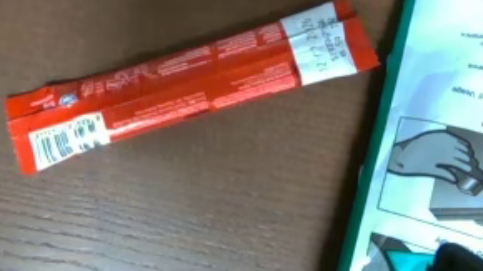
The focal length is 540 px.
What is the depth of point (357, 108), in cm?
23.7
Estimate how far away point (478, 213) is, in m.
0.196
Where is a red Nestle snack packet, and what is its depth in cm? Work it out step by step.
Pixel: (77, 115)
Opposite edges: (13, 137), (363, 29)
Apparent size = √((363 - 13)² + (137 - 29)²) = 366 px
True size ≈ 15.7 cm
Depth = focal length · true size / apparent size = 540 · 15.7 / 366 = 23.2 cm
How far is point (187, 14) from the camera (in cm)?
24.0
